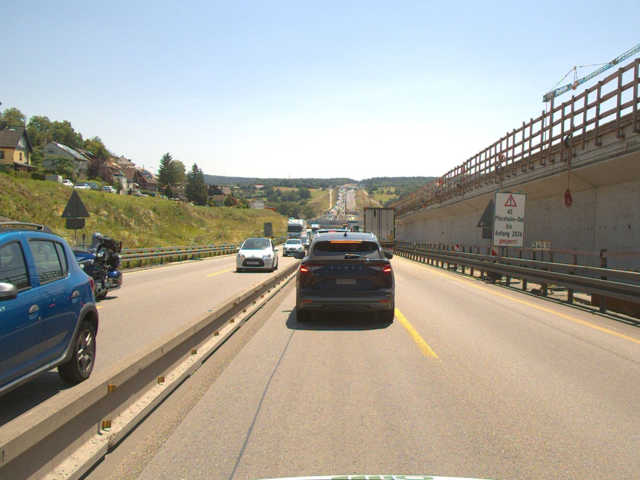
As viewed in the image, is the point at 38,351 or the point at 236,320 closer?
the point at 38,351

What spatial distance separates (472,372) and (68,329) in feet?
14.2

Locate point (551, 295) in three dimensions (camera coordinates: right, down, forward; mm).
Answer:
(6421, 1466, 17668)

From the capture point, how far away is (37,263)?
19.9 ft

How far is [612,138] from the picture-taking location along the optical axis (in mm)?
19532

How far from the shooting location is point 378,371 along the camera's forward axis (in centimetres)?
740

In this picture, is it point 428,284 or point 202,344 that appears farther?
point 428,284

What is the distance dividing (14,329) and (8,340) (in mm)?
95

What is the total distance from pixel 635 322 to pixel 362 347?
604 centimetres

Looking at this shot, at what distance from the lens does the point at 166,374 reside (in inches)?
252

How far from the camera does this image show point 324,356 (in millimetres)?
8409

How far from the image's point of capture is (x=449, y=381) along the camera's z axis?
695 centimetres

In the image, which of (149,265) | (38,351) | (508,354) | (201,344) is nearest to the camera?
(38,351)

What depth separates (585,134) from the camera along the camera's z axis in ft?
70.9

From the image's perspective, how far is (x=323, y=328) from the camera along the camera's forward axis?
1098cm

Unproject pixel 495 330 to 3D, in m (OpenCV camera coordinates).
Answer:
(2.95, 1.45, 10.73)

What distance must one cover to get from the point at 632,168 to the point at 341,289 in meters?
12.8

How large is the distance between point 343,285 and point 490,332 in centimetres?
257

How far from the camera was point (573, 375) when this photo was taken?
23.6 feet

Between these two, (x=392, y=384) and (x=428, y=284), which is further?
(x=428, y=284)

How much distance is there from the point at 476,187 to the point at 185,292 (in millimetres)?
24769

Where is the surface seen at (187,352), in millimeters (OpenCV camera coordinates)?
(-1487, 1200, 7339)

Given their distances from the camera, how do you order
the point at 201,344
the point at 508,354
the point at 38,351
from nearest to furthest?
the point at 38,351 → the point at 201,344 → the point at 508,354
